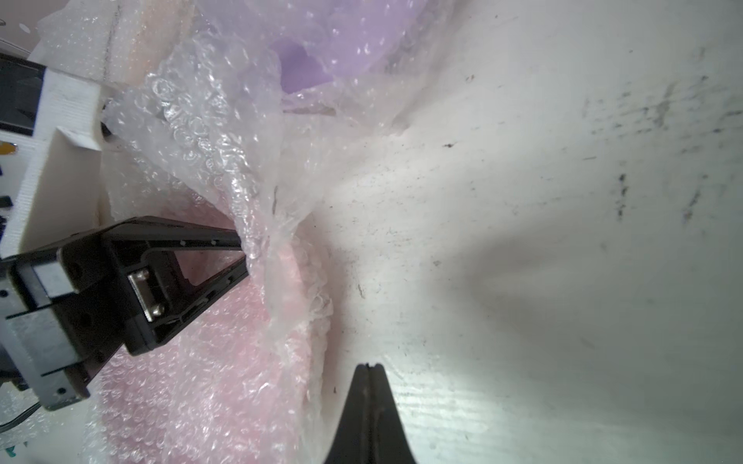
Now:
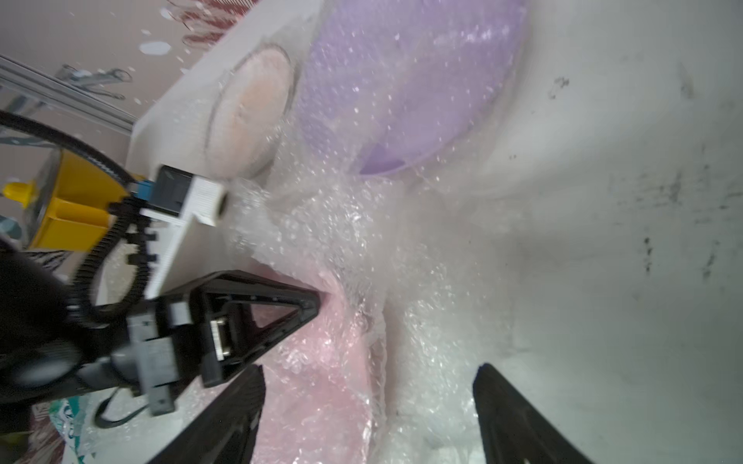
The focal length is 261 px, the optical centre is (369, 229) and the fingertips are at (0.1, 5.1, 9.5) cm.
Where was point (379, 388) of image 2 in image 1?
[316, 351]
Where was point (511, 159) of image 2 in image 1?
[468, 81]
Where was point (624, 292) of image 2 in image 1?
[591, 243]
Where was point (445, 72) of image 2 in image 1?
out of view
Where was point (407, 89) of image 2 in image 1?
out of view
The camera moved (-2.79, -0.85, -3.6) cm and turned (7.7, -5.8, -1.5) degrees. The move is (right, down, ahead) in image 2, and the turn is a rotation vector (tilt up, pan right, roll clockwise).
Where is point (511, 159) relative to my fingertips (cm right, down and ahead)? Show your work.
Same point in image 1: (468, 81)
Lens distortion: small
Corrected for the turn = (468, 81) rotated by (-7.7, 5.8, 1.5) degrees = (495, 122)
Disparity in y = 122 - 159 = -37 px
Pixels from centre = 122 - 229 = -107 px
Depth = (focal length × move down - pixels from centre × move ahead) / disparity = (261 × (-0.85) - (-107) × (-3.6)) / (-37) = (-221.85 - 385.2) / (-37) = -607.05 / (-37) = 16.4 cm
Right of the camera ≈ 8.9 cm
Down from the camera ≈ -4.1 cm
From the fingertips = (right, down, depth) - fingertips = (8.9, -4.1, 16.4) - (0.1, 5.1, 9.5) = (8.8, -9.2, 6.9) cm
Between the fingers? no
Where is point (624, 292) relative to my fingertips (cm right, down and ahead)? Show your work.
Same point in image 1: (591, 243)
Lens distortion: small
Corrected for the turn = (591, 243) rotated by (-7.7, 5.8, 1.5) degrees = (645, 289)
Disparity in x = 645 - 624 = 21 px
Pixels from centre = 645 - 369 = 276 px
Depth = (focal length × move right - pixels from centre × move ahead) / disparity = (261 × (-2.79) - 276 × (-3.6)) / 21 = (-728.19 - (-993.6)) / 21 = 265.41 / 21 = 12.6 cm
Right of the camera ≈ 12.4 cm
Down from the camera ≈ 2.9 cm
From the fingertips = (right, down, depth) - fingertips = (12.4, 2.9, 12.6) - (0.1, 5.1, 9.5) = (12.3, -2.2, 3.1) cm
Between the fingers? no
